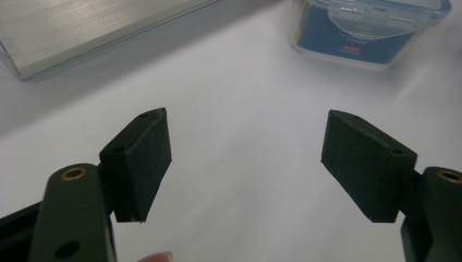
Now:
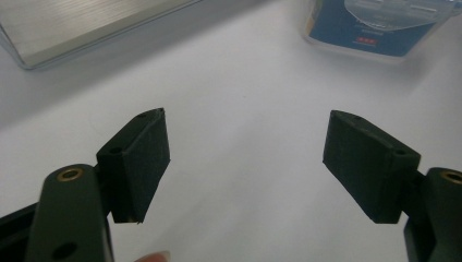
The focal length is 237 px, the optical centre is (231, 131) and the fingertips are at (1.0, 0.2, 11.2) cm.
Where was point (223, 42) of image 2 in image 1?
[216, 50]
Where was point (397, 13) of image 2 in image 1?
[378, 24]
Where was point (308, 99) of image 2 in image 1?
[299, 104]
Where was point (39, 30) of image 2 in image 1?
[35, 41]
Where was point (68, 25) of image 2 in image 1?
[63, 37]
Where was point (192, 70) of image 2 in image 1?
[187, 76]
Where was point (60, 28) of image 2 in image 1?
[55, 40]
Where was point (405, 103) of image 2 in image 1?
[391, 107]
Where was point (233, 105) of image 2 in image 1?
[227, 110]
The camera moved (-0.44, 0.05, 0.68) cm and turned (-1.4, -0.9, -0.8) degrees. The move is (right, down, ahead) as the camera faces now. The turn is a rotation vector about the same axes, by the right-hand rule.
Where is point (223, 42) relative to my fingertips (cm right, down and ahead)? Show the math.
Match in image 1: (216, 50)
Lens distortion: small
Without the rotation = (216, 50) rotated by (1.4, 0.9, 0.8) degrees = (221, 43)
Shift in x = 221 − 223 = -2 px, too small to triangulate
Depth ≈ 23.8 cm
Right of the camera = (x − centre x) × depth ÷ focal length = (223 − 231) × 23.8 ÷ 237 = -0.8 cm
Down from the camera = (y − centre y) × depth ÷ focal length = (42 − 131) × 23.8 ÷ 237 = -8.9 cm
Offset = (right, down, depth) − fingertips = (-0.8, -8.9, 23.8) − (1.0, 0.2, 11.2) = (-1.8, -9.1, 12.6) cm
Would closing now pinch that exact spot? no
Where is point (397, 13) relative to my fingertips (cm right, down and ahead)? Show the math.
Match in image 1: (378, 24)
Lens distortion: small
Without the rotation = (378, 24) rotated by (1.4, 0.9, 0.8) degrees = (386, 18)
Shift in x = 386 − 397 = -11 px
Pixels from centre = 386 − 231 = 155 px
Depth = (focal length × move right − pixels from centre × move ahead) ÷ shift = (237 × (-0.44) − 155 × 0.68) ÷ (-11) = (-104.28 − 105.4) ÷ (-11) = -209.68 ÷ (-11) = 19.1 cm
Right of the camera ≈ 13.6 cm
Down from the camera ≈ -9.6 cm
Offset = (right, down, depth) − fingertips = (13.6, -9.6, 19.1) − (1.0, 0.2, 11.2) = (12.6, -9.8, 7.9) cm
Would closing now pinch that exact spot? no
